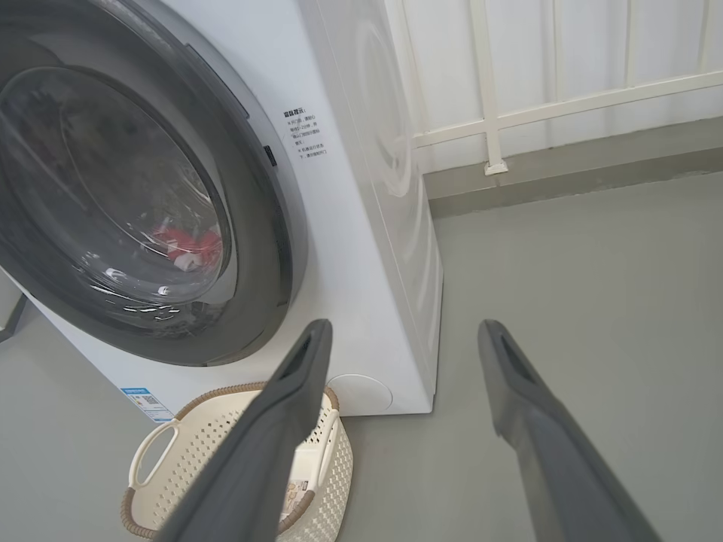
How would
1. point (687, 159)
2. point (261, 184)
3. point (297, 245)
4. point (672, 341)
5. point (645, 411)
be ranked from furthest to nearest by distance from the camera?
point (687, 159)
point (672, 341)
point (645, 411)
point (297, 245)
point (261, 184)

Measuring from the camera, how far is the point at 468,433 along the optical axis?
1.877 feet

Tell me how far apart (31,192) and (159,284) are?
19.7 cm

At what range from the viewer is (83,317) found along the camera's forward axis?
580 millimetres

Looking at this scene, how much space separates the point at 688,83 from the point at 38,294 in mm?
1625

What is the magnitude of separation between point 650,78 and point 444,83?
631mm

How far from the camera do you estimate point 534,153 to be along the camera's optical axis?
133.0cm

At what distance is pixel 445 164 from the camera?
1417 millimetres

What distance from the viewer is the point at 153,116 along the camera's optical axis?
38.9 centimetres

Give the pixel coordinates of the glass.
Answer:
[190,244]

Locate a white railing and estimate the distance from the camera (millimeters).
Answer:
[595,102], 1122 millimeters

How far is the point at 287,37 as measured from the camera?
342 mm

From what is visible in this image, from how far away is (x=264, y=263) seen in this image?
42.8 centimetres

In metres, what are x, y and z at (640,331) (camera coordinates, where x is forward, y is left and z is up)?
(0.628, -0.513, -0.110)

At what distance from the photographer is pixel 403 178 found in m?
0.638

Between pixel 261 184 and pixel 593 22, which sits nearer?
pixel 261 184

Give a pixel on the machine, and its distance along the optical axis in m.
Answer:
(354,312), 0.502 m

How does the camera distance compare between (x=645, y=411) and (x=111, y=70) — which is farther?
(x=645, y=411)

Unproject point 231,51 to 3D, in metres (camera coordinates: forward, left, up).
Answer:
(0.360, 0.117, 0.199)

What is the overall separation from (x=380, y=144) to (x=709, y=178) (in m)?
1.069

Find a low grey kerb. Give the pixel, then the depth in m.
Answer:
(627, 166), 1.055 m
